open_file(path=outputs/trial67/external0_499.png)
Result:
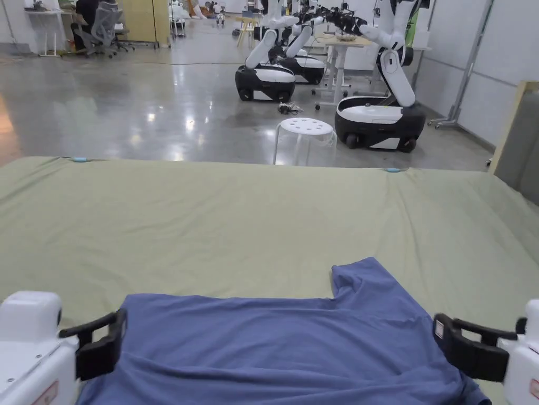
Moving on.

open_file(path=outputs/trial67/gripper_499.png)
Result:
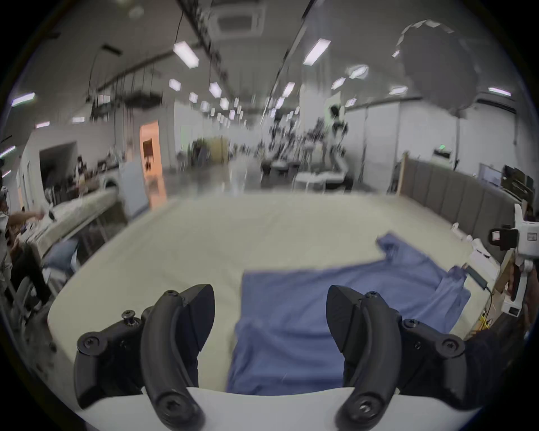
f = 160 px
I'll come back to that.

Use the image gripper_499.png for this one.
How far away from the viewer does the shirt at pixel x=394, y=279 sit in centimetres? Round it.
34 centimetres.

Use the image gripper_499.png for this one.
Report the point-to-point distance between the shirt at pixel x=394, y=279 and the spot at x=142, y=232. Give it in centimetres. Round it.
100 centimetres.

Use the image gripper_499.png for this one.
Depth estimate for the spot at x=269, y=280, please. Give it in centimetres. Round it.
39 centimetres.

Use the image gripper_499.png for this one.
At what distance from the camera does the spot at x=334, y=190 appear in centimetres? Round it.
257 centimetres.

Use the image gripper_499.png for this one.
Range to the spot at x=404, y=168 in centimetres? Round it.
104 centimetres.

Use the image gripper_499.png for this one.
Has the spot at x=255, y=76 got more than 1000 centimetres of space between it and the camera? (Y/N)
N.

